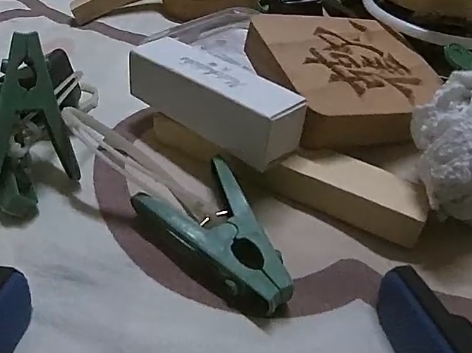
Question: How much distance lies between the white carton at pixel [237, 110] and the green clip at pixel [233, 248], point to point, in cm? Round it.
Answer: 4

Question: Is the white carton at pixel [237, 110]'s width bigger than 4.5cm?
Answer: no

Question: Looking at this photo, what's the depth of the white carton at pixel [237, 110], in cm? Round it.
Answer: 12

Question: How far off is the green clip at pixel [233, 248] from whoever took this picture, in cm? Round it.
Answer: 11

